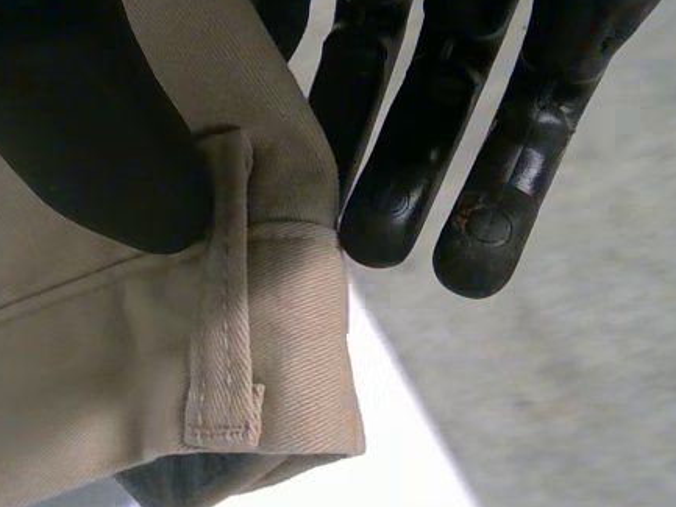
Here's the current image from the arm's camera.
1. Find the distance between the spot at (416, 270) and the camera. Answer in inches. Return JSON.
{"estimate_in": 28.3}
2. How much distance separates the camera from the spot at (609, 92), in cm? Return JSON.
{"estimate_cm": 62.3}
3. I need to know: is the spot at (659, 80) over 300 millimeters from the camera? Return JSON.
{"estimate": true}
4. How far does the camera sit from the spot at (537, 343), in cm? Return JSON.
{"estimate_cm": 67.6}
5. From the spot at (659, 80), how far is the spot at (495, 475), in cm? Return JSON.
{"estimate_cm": 44.6}
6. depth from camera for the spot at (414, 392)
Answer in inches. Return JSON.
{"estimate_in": 28.9}
